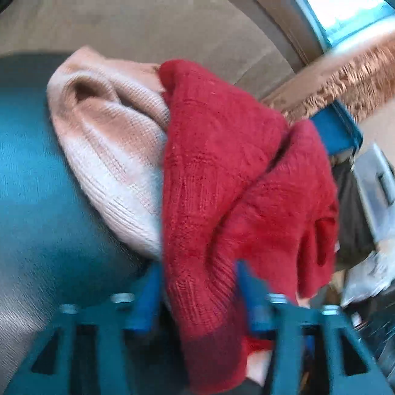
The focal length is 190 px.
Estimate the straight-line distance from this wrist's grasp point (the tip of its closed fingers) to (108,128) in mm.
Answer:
128

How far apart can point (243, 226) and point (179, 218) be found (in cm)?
4.0

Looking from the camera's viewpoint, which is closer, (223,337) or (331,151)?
(223,337)

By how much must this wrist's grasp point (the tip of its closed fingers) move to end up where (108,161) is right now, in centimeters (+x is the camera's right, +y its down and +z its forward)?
(-6.8, -7.1, 0.0)

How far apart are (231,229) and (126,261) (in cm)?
8.1

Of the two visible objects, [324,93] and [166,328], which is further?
[324,93]

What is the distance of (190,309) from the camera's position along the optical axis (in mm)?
87

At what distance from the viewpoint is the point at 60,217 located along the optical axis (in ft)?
0.360

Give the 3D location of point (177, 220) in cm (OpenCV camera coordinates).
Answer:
(-1.2, 1.4, 10.9)

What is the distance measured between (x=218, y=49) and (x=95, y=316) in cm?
64.1

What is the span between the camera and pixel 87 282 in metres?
0.104

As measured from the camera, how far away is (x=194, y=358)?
0.076m

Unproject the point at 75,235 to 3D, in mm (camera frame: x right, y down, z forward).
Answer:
(-88, 26, 112)

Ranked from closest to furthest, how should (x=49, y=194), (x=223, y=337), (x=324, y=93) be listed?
(x=223, y=337) < (x=49, y=194) < (x=324, y=93)

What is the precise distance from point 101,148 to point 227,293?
13.4 centimetres

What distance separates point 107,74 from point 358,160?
712mm

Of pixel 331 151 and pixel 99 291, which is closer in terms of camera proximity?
pixel 99 291

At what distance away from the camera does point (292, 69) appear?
1.690ft

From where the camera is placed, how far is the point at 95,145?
0.425 feet

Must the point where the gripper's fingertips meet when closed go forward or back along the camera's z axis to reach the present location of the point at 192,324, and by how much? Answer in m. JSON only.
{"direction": "back", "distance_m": 0.044}

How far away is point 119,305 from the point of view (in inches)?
2.60

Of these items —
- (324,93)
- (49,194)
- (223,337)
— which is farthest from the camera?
(324,93)

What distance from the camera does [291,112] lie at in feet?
1.714

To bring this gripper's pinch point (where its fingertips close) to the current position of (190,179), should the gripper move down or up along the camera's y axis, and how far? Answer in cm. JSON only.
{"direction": "up", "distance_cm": 5.5}

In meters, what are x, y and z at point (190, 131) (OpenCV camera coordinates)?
(-0.005, -0.046, 0.125)

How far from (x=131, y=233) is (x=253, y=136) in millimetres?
127

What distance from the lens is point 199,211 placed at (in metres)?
0.112
